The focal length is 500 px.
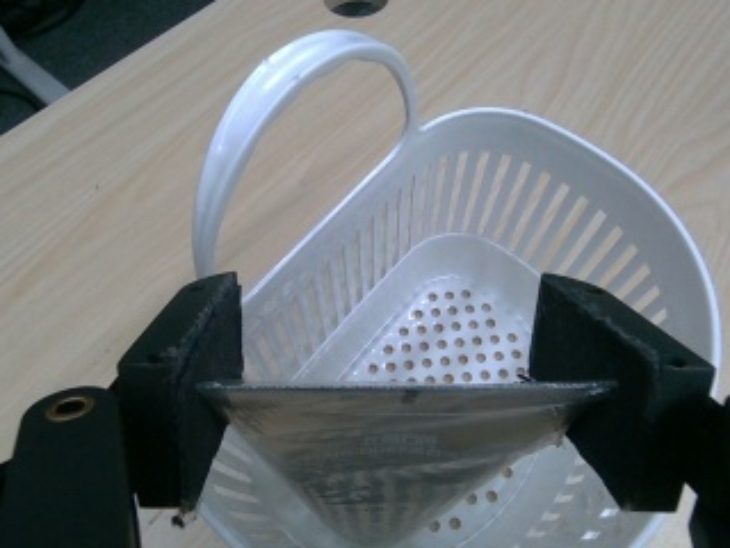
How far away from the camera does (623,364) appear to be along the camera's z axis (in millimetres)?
76

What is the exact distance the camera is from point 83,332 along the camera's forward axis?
0.803 ft

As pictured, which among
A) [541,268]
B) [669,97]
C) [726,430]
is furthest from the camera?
[669,97]

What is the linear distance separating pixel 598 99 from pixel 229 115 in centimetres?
29.6

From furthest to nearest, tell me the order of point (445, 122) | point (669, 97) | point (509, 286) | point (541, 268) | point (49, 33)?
point (49, 33) → point (669, 97) → point (509, 286) → point (541, 268) → point (445, 122)

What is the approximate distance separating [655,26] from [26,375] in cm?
45.6

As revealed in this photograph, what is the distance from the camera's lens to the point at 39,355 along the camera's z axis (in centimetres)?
23.9

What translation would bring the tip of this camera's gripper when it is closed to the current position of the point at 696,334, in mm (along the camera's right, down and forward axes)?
(87, 9, 27)

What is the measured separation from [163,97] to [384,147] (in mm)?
157

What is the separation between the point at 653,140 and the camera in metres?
0.308

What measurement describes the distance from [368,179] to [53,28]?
1689mm

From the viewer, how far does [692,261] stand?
0.147 metres

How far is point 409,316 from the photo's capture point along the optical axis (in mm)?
247

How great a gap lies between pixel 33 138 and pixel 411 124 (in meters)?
0.278

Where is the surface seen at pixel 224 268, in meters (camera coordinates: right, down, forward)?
(-0.076, -0.003, 0.265)

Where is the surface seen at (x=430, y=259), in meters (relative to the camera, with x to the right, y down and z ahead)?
(0.031, -0.007, 0.243)

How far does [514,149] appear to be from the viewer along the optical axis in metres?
0.185

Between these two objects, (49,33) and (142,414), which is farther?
(49,33)

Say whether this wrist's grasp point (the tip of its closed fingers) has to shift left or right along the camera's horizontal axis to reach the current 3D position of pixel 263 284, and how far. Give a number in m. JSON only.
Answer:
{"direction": "left", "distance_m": 0.034}

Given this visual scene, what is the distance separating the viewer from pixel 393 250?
8.33 inches

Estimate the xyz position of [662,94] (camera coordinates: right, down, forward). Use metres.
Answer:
(0.193, -0.116, 0.327)

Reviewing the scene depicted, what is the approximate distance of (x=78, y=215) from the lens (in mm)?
281

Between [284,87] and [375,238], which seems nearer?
[284,87]

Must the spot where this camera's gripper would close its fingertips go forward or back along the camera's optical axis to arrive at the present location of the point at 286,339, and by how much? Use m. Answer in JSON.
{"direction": "forward", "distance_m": 0.062}

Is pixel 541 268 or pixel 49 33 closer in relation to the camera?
pixel 541 268

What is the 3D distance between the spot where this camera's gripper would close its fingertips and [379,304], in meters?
0.118

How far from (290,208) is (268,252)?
3.1 centimetres
